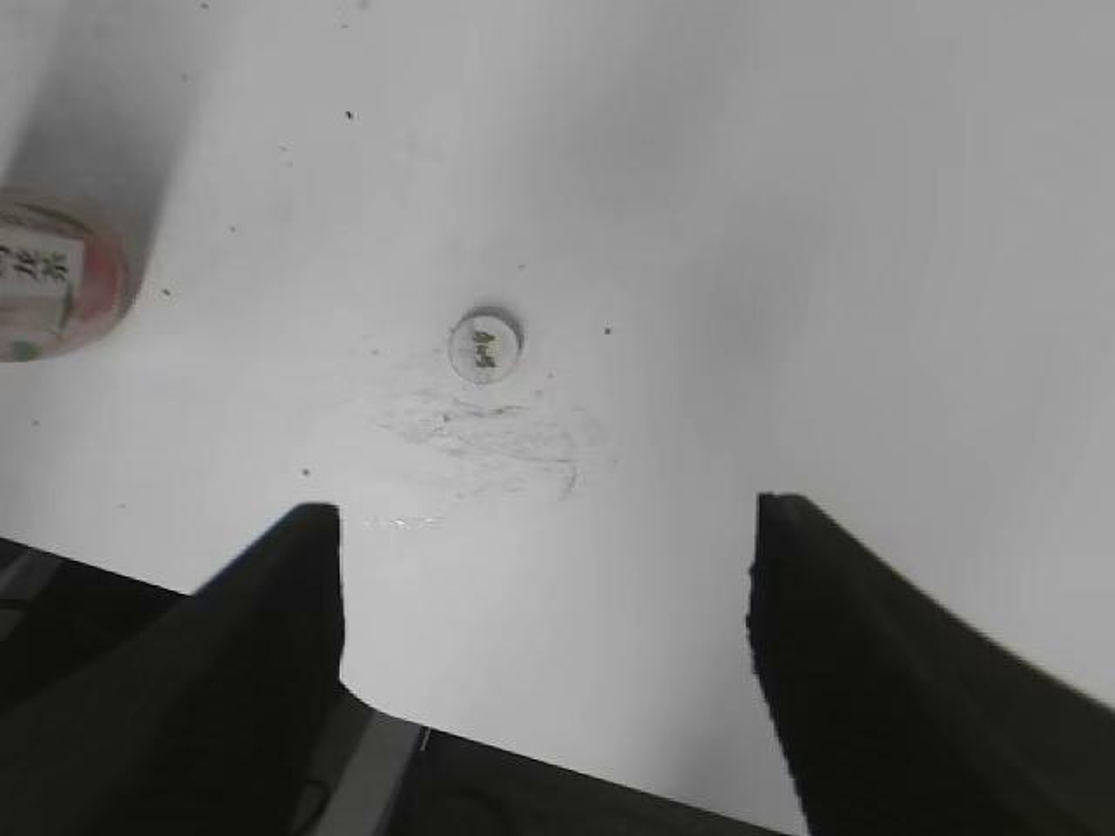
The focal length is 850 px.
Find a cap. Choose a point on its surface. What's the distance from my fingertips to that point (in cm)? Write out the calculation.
Where the fingertips would meet: at (553, 564), depth: about 12.1 cm
Cap: at (485, 343), depth: about 36.0 cm
Forward = object depth - fingertip depth = 36.0 - 12.1 = 23.9 cm
Right of the fingertips: about -3.1 cm
Down from the fingertips: about -4.3 cm
Distance = sqrt(forward^2 + right^2 + down^2) = sqrt(23.9^2 + (-3.1)^2 + (-4.3)^2) = 24.5 cm
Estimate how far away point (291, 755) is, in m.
0.098
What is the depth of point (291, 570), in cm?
9.7
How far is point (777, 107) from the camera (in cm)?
35.6
